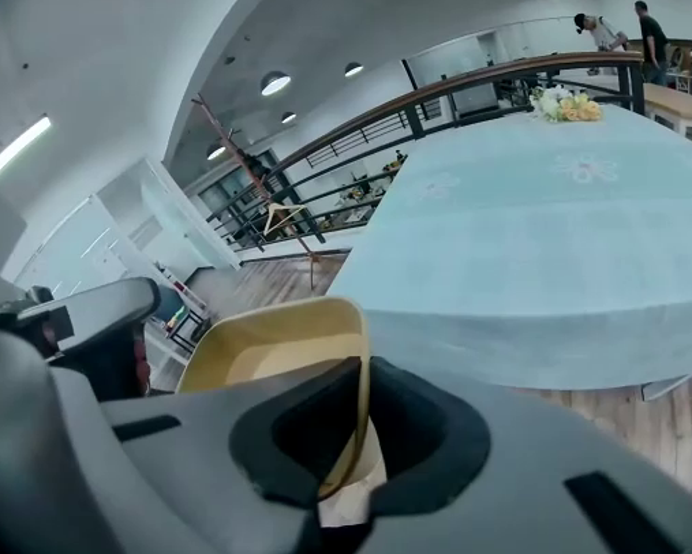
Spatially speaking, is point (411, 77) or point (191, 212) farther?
point (411, 77)

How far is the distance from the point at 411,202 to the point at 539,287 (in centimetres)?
34.7

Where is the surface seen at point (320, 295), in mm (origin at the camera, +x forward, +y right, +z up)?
(1689, -211, -151)

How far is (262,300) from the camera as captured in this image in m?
2.129

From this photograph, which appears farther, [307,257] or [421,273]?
[307,257]

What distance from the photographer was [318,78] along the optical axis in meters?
4.435

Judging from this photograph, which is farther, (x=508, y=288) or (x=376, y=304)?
(x=376, y=304)

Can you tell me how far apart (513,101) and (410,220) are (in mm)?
5131

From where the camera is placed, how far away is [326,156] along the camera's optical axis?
704.1 cm

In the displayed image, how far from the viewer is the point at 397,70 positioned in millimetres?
4179

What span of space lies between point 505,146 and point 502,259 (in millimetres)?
474

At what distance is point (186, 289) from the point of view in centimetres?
283.3

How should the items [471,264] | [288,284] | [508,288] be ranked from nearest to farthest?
[508,288]
[471,264]
[288,284]

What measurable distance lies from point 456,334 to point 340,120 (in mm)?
7672

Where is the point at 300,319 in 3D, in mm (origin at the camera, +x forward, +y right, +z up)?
(161, -35, -34)

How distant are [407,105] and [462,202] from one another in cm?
90.6

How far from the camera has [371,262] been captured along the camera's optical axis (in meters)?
0.377

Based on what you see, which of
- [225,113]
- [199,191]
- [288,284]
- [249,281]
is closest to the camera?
[288,284]

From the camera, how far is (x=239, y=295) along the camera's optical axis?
2547mm

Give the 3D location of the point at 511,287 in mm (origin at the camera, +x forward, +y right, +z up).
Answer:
(205, 197, -16)

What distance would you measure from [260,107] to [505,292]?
23.813 feet

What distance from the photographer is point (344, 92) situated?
5.046 m

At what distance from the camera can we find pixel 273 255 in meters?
2.699
